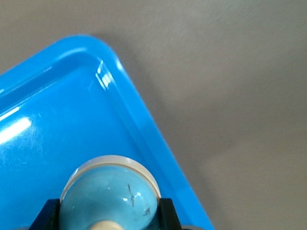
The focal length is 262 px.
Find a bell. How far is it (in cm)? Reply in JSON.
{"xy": [107, 215], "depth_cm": 12.7}
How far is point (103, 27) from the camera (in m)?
0.25
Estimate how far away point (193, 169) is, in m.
0.26
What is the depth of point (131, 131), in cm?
25.1
